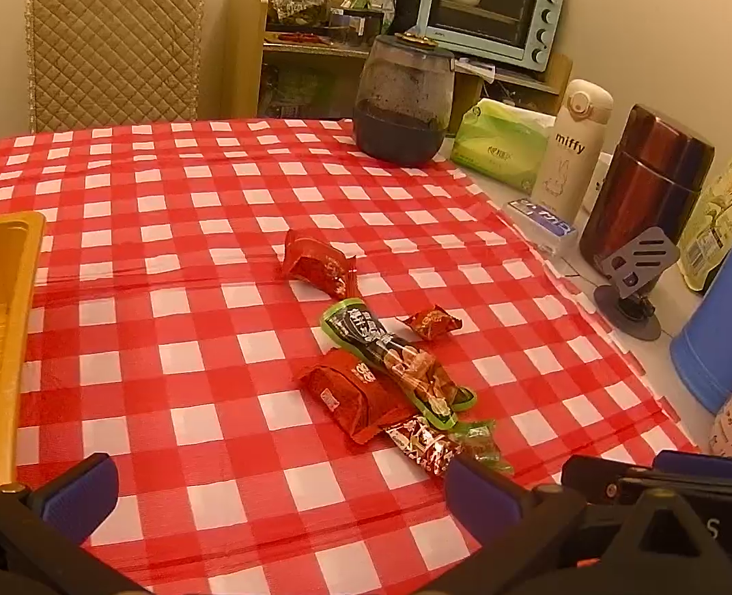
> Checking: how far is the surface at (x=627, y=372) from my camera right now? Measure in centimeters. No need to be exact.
About 41 centimeters.
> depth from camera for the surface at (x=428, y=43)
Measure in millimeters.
About 595 millimeters.
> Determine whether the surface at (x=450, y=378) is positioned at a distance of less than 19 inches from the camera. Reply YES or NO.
YES.
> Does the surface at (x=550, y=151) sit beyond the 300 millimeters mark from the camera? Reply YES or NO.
YES.
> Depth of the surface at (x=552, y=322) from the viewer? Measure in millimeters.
About 443 millimeters.
